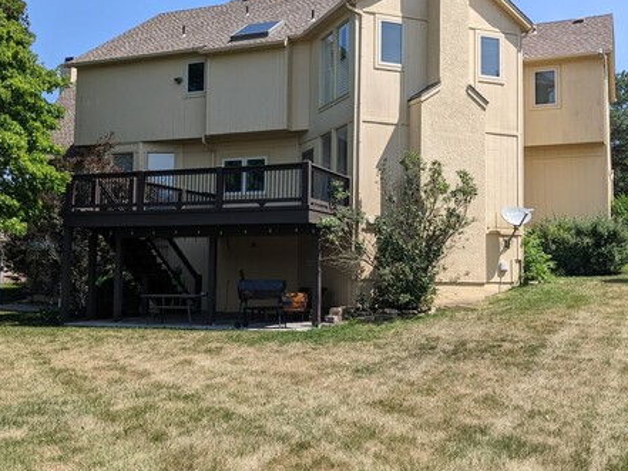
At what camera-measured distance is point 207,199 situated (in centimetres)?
1638

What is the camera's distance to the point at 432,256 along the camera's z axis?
1427 cm

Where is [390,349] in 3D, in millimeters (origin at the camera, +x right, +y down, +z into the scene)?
(1172, 1739, 10673)

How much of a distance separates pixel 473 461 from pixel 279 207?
9.17 metres

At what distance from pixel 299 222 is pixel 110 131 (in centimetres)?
901

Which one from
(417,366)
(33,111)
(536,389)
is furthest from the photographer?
(33,111)

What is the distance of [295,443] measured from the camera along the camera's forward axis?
603cm

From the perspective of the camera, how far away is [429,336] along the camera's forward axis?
11.6 m

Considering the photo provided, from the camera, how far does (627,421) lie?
6.43 meters

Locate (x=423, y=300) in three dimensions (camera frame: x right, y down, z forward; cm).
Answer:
(225, 134, 1436)

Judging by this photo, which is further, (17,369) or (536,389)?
(17,369)

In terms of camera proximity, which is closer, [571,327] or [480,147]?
[571,327]

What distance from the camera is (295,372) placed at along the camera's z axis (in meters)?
9.22

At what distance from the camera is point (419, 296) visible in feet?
46.7

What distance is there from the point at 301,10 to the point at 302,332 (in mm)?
10947

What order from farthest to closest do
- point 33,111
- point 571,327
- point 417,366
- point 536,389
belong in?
1. point 33,111
2. point 571,327
3. point 417,366
4. point 536,389

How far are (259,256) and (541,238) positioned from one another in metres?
7.93

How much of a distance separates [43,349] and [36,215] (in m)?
4.89

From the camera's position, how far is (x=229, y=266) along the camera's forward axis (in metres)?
18.6

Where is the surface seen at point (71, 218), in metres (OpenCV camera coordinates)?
(-5.67, -0.40, 15.91)

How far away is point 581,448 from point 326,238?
9490 mm

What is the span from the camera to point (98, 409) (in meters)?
7.24

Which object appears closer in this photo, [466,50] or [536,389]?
[536,389]
